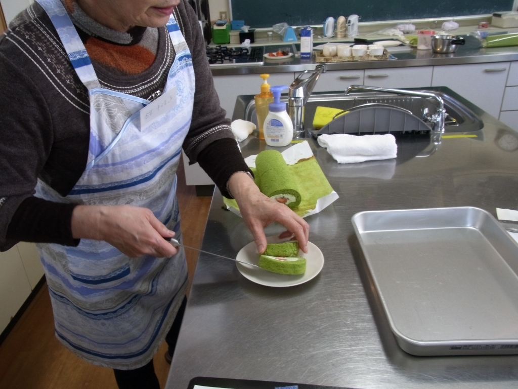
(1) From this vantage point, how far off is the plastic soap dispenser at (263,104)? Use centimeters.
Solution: I'd say 182.4 centimeters.
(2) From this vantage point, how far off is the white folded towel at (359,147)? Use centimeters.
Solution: I'd say 164.8 centimeters.
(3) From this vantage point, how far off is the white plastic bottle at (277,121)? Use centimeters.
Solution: I'd say 173.0 centimeters.
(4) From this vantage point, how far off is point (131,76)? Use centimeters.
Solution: I'd say 125.9 centimeters.
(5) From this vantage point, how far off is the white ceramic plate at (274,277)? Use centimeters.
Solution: I'd say 120.3 centimeters.
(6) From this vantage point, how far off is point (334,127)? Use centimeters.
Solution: I'd say 180.7 centimeters.
